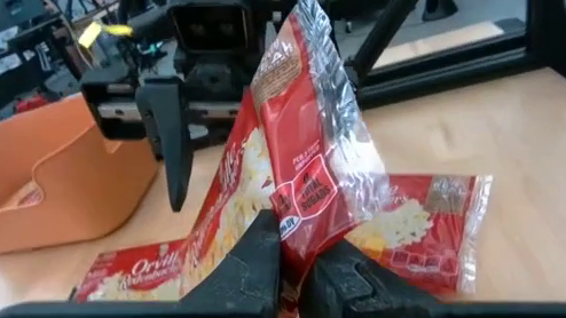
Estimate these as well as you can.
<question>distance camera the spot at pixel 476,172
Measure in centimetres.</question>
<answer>31.8</answer>
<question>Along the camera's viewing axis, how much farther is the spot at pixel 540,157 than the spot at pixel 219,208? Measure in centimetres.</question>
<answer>17.1</answer>
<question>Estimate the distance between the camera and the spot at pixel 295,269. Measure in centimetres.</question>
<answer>8.5</answer>
